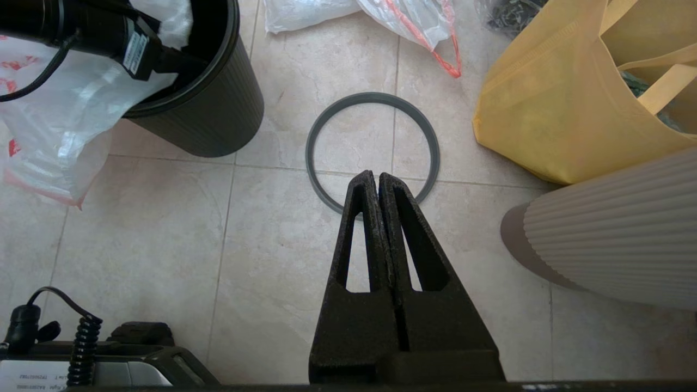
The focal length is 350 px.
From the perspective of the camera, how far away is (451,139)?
0.68 metres

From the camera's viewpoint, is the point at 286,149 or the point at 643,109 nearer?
the point at 643,109

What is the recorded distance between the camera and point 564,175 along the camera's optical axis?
1.772ft

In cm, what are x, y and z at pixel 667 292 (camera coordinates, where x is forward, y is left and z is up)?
(38.8, -36.0, -10.8)

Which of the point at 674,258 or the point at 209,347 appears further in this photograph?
the point at 209,347

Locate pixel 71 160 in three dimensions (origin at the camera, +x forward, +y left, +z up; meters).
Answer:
(0.423, 0.346, 0.045)

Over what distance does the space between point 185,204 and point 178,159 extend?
0.304 feet

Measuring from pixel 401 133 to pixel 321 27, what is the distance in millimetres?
281

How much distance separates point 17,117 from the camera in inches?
16.06

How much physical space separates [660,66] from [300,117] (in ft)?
1.79

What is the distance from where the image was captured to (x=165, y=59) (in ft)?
1.27

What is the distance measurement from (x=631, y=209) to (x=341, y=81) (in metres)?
0.53

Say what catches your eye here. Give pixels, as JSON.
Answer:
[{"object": "grey hoop", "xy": [327, 117]}]

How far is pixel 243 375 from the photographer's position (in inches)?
23.98

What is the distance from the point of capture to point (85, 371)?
1.211ft

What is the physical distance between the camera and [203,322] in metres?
0.62

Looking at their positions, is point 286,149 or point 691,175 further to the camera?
point 286,149

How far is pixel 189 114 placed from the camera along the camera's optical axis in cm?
46.1
